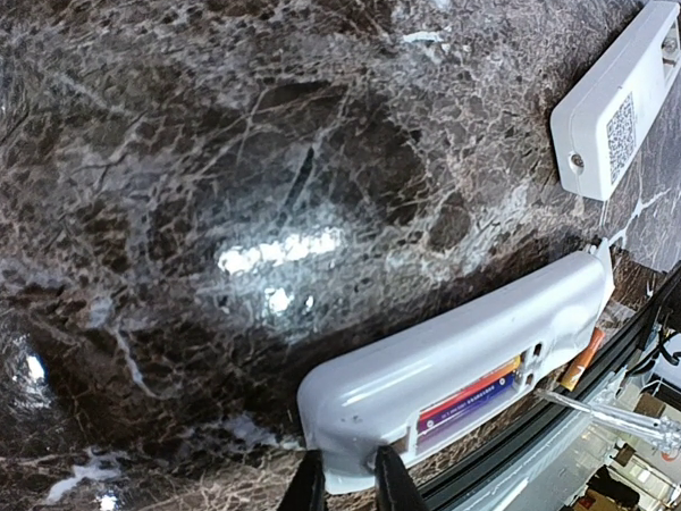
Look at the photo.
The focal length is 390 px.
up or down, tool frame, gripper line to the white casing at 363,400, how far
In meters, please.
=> 0.019 meters up
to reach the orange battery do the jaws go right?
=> Yes
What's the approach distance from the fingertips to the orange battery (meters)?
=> ~0.088 meters
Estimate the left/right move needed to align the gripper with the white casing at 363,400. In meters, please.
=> 0.003 meters right
